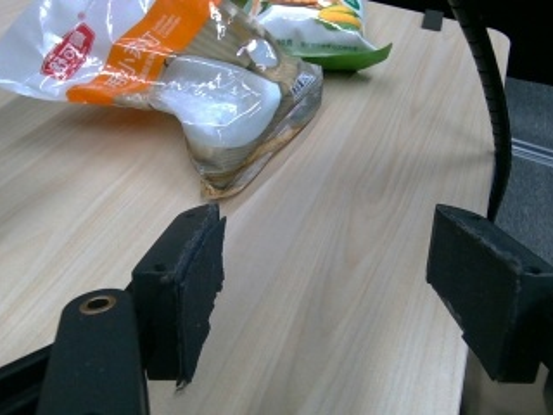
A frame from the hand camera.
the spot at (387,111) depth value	304 mm
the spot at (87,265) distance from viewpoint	212 mm
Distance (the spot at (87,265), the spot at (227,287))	80 mm
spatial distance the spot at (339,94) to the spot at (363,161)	82 mm
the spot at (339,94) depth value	318 mm
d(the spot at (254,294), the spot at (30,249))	131 mm
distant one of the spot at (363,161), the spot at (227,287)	the spot at (363,161)
